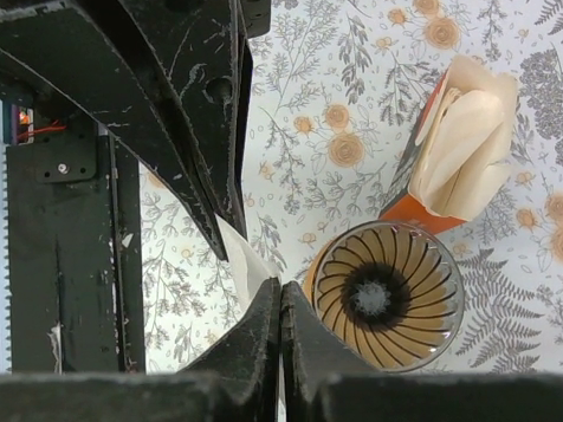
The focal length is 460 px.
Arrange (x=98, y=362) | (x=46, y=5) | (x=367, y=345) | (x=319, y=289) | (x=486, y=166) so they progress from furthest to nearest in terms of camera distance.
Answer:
(x=98, y=362)
(x=486, y=166)
(x=367, y=345)
(x=319, y=289)
(x=46, y=5)

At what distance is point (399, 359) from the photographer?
1.136ft

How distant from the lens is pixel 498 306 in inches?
18.97

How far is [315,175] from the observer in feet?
1.695

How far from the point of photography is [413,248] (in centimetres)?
34.9

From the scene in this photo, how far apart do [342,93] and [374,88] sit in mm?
37

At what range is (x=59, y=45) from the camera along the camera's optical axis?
96 mm

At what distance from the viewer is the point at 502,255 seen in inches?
19.40

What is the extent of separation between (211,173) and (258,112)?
39.8 cm

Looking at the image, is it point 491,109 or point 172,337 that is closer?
point 491,109

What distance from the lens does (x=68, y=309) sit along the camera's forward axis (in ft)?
1.610

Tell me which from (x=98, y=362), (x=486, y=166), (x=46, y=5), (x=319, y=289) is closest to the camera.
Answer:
(x=46, y=5)

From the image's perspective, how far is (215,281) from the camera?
49.6cm

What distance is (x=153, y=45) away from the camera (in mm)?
104

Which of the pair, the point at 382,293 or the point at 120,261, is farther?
the point at 120,261

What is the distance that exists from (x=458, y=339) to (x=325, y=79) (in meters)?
0.322

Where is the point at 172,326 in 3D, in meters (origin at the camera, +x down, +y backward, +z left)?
(0.123, -0.488, 0.116)

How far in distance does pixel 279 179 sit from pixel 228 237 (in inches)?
13.94

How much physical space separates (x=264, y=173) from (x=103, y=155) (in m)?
0.182

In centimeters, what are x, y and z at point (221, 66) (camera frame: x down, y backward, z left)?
(-3.5, -11.6, 1.5)

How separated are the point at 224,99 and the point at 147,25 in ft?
0.112

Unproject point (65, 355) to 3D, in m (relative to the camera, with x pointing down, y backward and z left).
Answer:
(0.152, -0.480, 0.227)

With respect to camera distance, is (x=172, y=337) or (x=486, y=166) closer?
(x=486, y=166)
